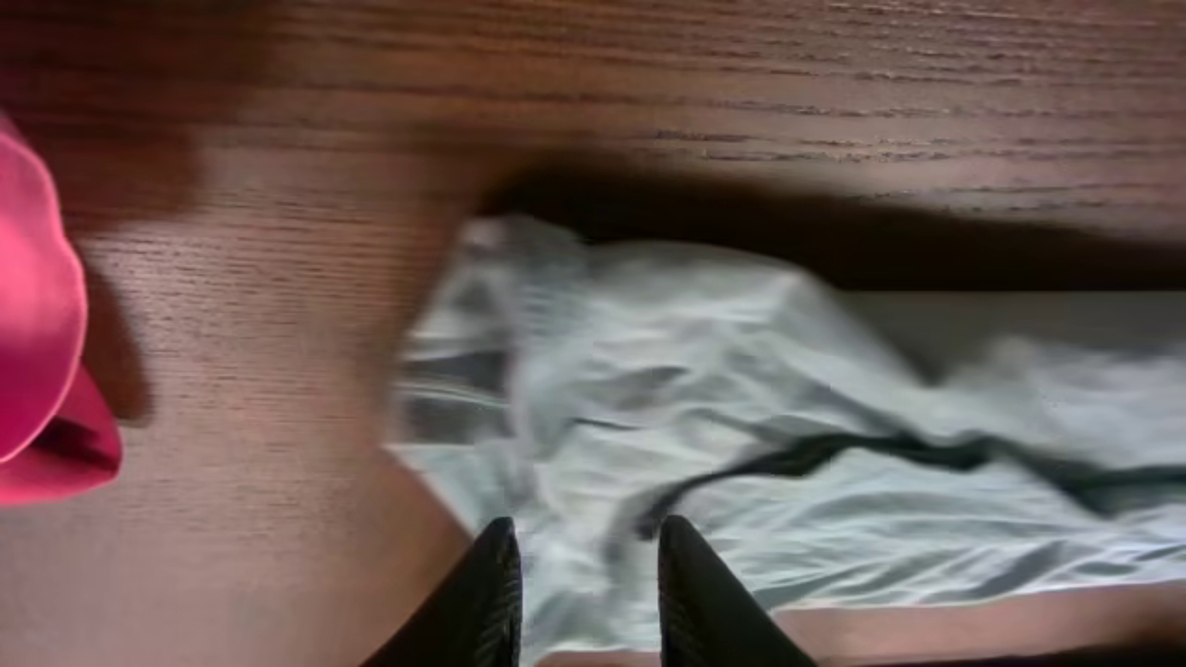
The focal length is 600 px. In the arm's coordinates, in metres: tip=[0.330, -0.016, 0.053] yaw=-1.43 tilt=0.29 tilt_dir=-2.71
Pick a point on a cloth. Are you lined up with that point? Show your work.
Cloth: at (623, 367)
Spot straight below the gripper: (572, 348)
Error right in the picture ≈ 0.011 m
Error up in the picture ≈ -0.007 m
Picture right, in the arm's axes = (cos(yaw), sin(yaw)) = (cos(-1.43), sin(-1.43)) = (0.140, -0.990)
Picture up, in the arm's axes = (-sin(yaw), cos(yaw)) = (0.990, 0.140)
Move = error right × picture right + error up × picture up = 0.011 × (0.140, -0.990) + (-0.007) × (0.990, 0.140) = (-0.005, -0.012) m
Goal = tip + move = (0.330, -0.016) + (-0.005, -0.012) = (0.325, -0.028) m
Distance to move = √((-0.005)² + (-0.012)²) = 0.013 m
Lined up (within 0.02 m)? 0.013 < 0.02, so yes
